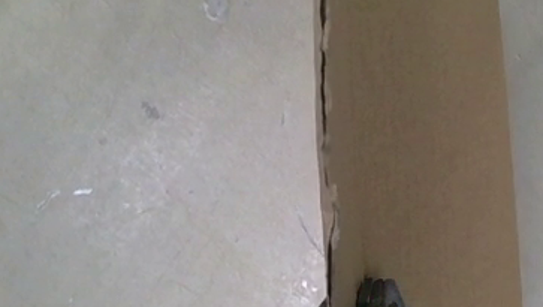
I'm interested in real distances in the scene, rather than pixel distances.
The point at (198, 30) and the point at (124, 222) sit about 0.099 m from each other.
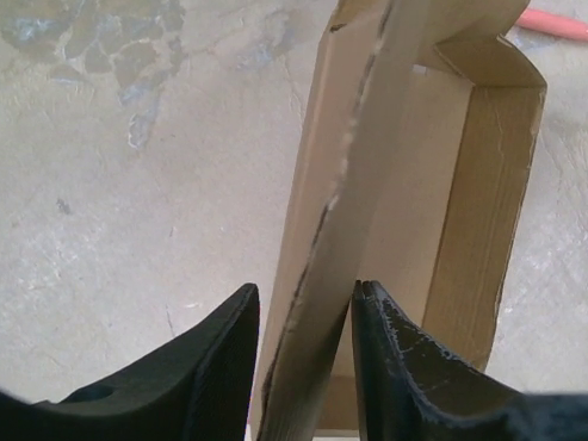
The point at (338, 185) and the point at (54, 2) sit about 0.275 m from each other.
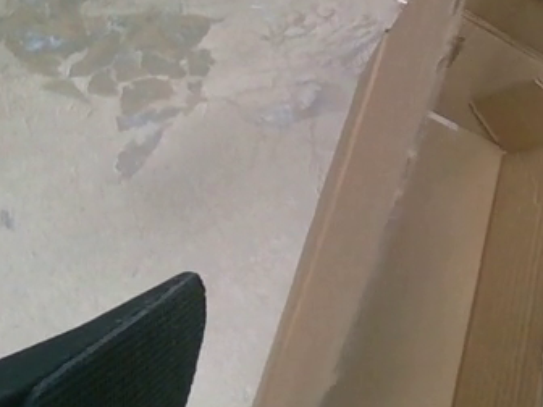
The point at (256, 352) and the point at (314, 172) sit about 0.102 m from each other.
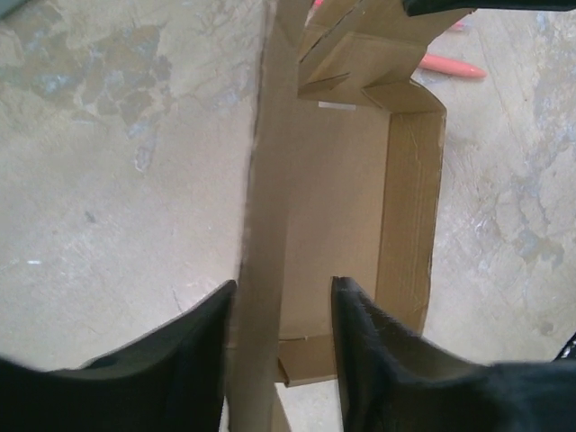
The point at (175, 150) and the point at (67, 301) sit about 0.143 m from each other.
